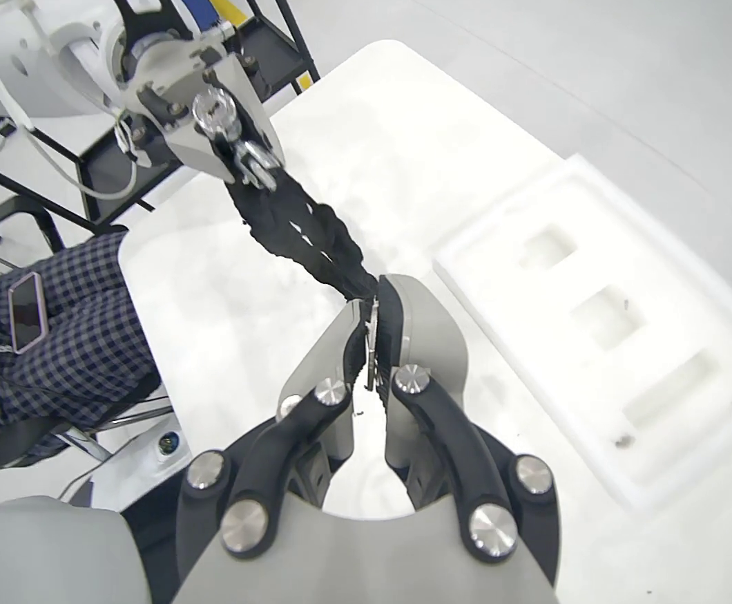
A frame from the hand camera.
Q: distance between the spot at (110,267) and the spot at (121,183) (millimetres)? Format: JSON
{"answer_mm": 459}
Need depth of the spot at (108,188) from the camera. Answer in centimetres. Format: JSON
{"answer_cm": 97.5}
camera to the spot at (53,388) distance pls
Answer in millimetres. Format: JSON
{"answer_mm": 575}
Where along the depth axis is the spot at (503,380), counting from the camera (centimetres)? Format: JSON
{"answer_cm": 34.6}
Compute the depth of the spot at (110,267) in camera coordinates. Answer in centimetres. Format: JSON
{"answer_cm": 65.9}
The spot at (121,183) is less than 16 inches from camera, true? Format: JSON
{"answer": false}
